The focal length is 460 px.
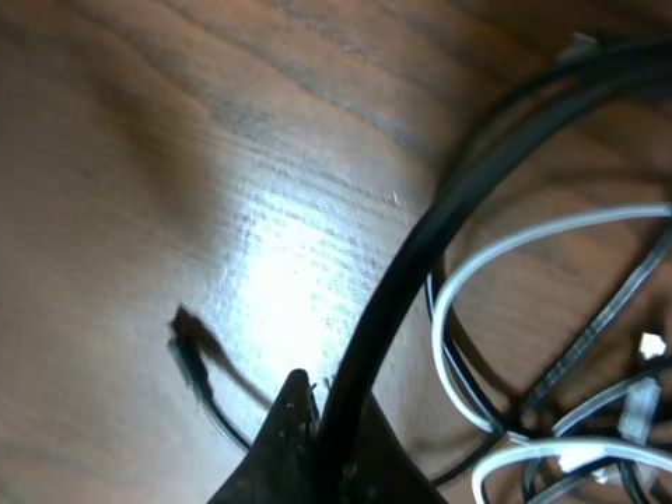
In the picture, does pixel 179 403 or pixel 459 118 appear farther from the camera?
pixel 179 403

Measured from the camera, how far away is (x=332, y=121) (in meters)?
0.13

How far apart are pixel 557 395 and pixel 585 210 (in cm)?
6.3

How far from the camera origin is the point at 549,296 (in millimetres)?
138

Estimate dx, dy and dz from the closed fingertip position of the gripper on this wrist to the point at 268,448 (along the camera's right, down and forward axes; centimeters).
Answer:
(-0.5, -0.6, -2.9)

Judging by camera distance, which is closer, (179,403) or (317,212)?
(317,212)

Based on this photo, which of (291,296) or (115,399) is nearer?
(291,296)

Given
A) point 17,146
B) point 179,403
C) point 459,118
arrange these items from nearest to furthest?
1. point 459,118
2. point 17,146
3. point 179,403

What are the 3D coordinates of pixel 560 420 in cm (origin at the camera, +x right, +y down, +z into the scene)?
(7.5, 5.6, 15.4)

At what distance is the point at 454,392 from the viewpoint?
0.16m

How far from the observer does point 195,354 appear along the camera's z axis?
0.17 metres

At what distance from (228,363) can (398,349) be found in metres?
0.06

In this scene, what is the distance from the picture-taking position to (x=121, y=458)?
0.670 feet

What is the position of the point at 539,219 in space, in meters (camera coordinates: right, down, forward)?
(0.057, -0.009, 0.130)

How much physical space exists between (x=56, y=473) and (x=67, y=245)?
132 mm

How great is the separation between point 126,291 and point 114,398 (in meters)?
0.06

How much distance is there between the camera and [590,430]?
154 millimetres

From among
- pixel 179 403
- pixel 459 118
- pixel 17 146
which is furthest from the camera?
pixel 179 403

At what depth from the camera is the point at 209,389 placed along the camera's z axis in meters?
0.18

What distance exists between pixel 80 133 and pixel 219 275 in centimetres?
6.5

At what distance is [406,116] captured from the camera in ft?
0.41

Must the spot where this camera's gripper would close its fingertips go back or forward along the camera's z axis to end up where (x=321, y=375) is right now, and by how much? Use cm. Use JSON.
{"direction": "forward", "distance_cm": 7.0}

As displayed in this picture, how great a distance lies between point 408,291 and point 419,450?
10.9 centimetres

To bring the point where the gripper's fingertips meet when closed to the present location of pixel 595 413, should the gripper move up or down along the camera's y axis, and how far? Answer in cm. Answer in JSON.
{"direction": "down", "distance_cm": 1.8}

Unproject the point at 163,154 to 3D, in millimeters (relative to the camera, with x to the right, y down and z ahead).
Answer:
(-55, -31, 142)

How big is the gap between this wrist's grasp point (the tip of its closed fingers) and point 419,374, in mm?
71

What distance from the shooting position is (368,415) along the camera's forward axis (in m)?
0.08
